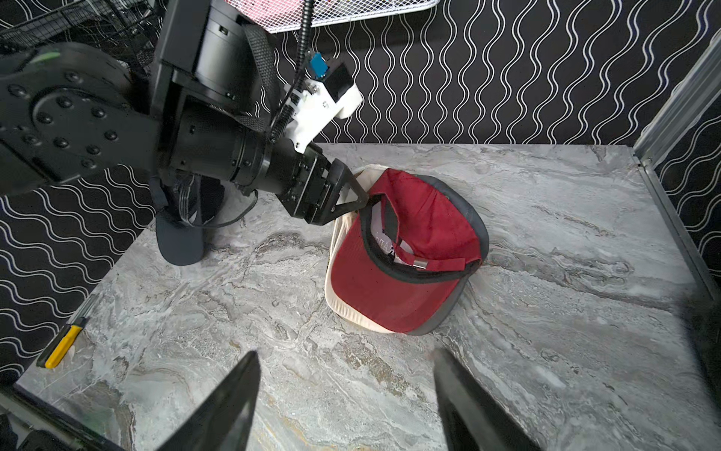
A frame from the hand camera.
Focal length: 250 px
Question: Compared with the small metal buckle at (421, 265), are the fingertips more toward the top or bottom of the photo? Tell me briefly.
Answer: The fingertips are nearer the bottom of the photo than the small metal buckle at (421, 265).

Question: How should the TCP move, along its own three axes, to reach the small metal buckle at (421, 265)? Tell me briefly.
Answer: Shift 110 millimetres right, 145 millimetres down and 261 millimetres forward.

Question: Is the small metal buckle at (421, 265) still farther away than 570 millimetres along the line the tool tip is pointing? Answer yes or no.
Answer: no

